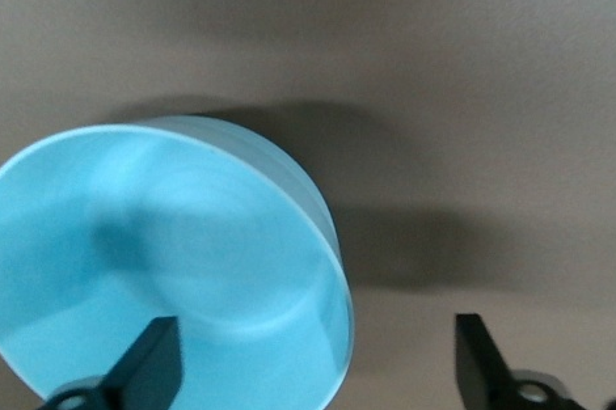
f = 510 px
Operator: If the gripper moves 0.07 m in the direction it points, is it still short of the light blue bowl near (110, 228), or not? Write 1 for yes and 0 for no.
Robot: 0
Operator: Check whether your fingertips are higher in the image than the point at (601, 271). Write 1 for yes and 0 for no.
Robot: 0.
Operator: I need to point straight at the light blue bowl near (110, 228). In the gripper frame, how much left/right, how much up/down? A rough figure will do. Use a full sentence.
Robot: The in-plane displacement from the gripper axis to the light blue bowl near (110, 228) amounts to 3 in to the left and 1 in up.
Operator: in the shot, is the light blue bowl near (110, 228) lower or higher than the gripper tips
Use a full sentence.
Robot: In the shot, the light blue bowl near (110, 228) appears higher than the gripper tips.
